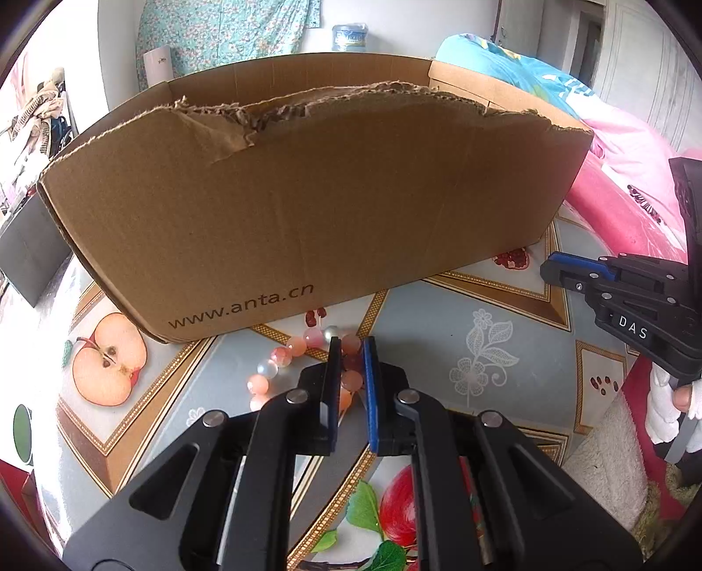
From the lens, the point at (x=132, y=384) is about 0.105 m away.
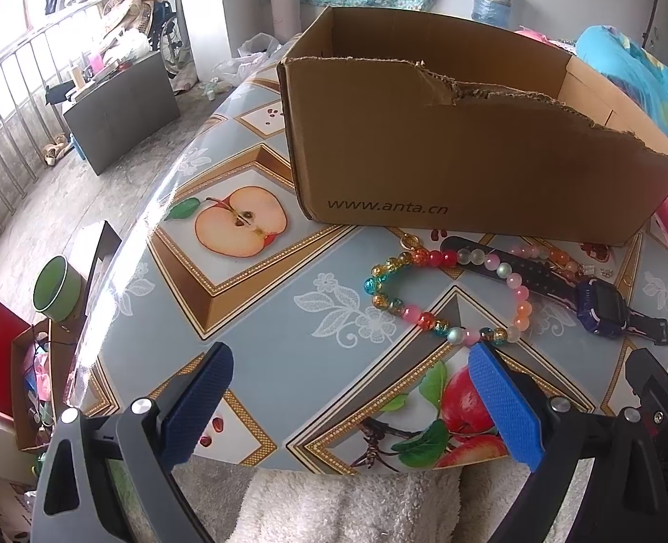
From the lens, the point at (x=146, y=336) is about 0.159 m away.
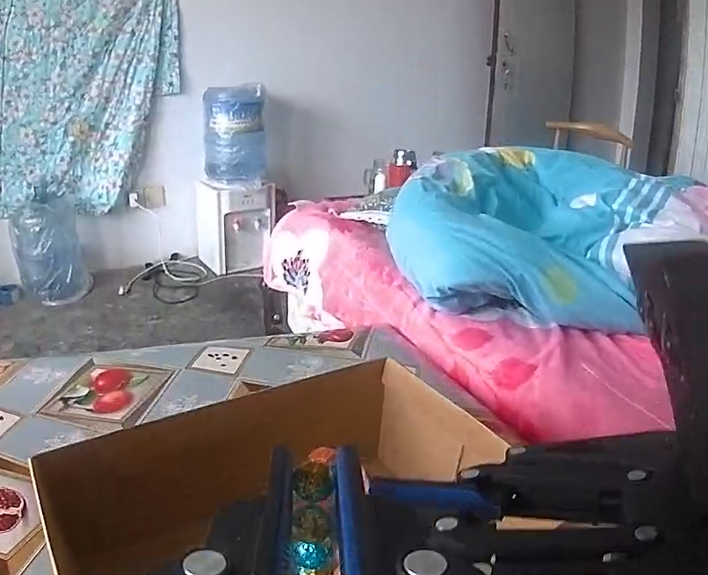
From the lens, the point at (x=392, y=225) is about 0.778 m away.
